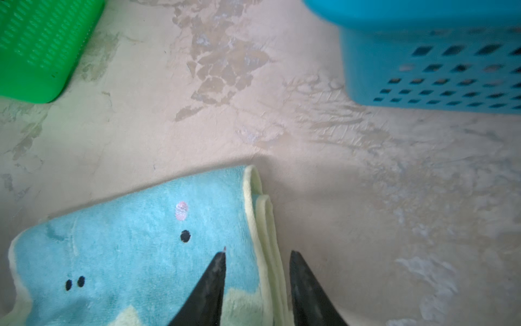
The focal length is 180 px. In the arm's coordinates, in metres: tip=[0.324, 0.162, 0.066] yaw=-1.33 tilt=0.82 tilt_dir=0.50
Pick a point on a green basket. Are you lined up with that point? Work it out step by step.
Green basket: at (46, 28)
Where the gripper would land if it went straight down: (266, 257)
Error right in the picture ≈ -0.269 m
Error up in the picture ≈ 0.238 m
Picture right, in the arm's axes = (cos(yaw), sin(yaw)) = (cos(-1.33), sin(-1.33)) = (0.238, -0.971)
Picture up, in the arm's axes = (-sin(yaw), cos(yaw)) = (0.971, 0.238)
Move = error right × picture right + error up × picture up = -0.269 × (0.238, -0.971) + 0.238 × (0.971, 0.238) = (0.167, 0.318) m
New position = tip + move = (0.324, 0.162) + (0.167, 0.318) = (0.491, 0.480) m
Length of the move = √(0.167² + 0.318²) = 0.359 m
Lined up (within 0.02 m)? 0.359 ≥ 0.02, so no
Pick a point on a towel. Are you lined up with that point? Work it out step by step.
Towel: at (111, 265)
Where the gripper would land if it went straight down: (266, 257)
Error right in the picture ≈ -0.136 m
Error up in the picture ≈ -0.012 m
Picture right, in the arm's axes = (cos(yaw), sin(yaw)) = (cos(-1.33), sin(-1.33)) = (0.238, -0.971)
Picture up, in the arm's axes = (-sin(yaw), cos(yaw)) = (0.971, 0.238)
Move = error right × picture right + error up × picture up = -0.136 × (0.238, -0.971) + (-0.012) × (0.971, 0.238) = (-0.044, 0.129) m
New position = tip + move = (0.324, 0.162) + (-0.044, 0.129) = (0.280, 0.291) m
Length of the move = √((-0.044)² + 0.129²) = 0.136 m
Lined up (within 0.02 m)? 0.136 ≥ 0.02, so no
